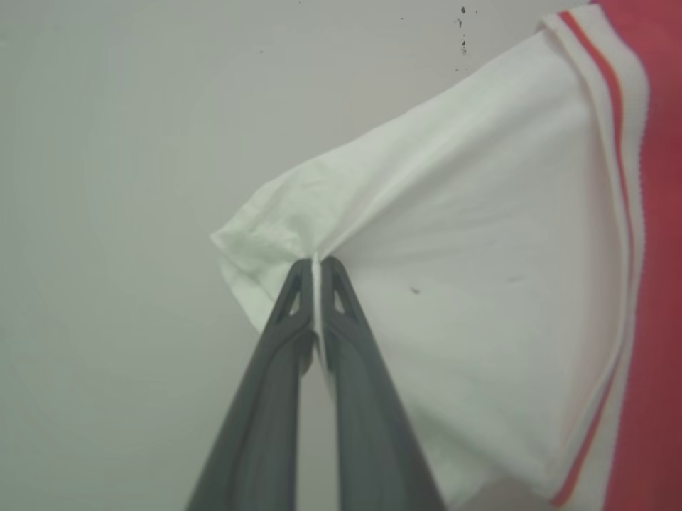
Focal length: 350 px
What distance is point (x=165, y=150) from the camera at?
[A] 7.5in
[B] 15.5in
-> A
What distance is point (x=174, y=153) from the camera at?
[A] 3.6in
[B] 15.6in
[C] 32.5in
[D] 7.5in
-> D
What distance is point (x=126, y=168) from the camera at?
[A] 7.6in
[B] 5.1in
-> A
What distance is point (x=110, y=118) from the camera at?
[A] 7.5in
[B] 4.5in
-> A
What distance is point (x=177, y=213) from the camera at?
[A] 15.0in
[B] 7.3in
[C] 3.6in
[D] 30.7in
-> B
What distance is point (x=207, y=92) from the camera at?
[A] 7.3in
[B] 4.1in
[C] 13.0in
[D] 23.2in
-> A
